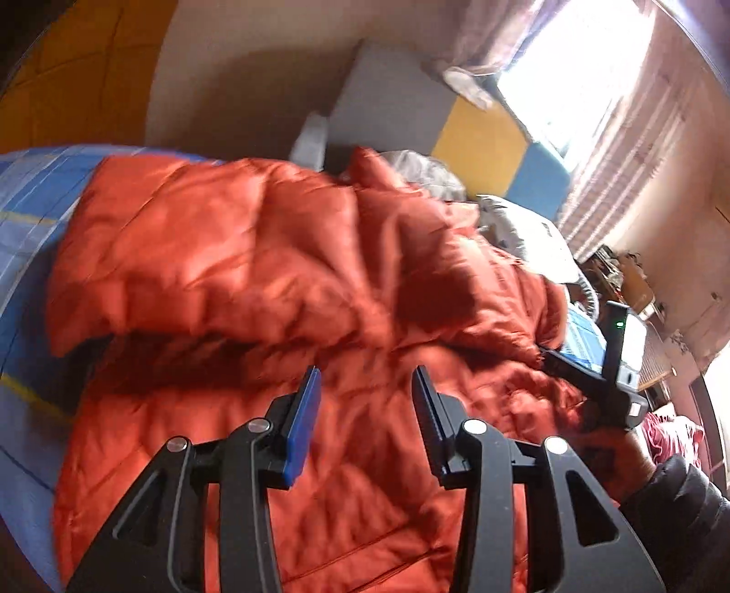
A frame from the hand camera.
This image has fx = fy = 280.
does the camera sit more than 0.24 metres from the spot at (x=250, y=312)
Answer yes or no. no
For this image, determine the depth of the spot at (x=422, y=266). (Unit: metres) 0.171 metres
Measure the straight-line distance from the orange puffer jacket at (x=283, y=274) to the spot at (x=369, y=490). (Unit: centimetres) 11.4 centimetres
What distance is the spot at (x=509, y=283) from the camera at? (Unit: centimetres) 29.4 centimetres
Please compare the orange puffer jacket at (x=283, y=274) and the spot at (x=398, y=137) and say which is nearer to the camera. the orange puffer jacket at (x=283, y=274)
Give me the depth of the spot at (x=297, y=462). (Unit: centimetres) 7.3 centimetres
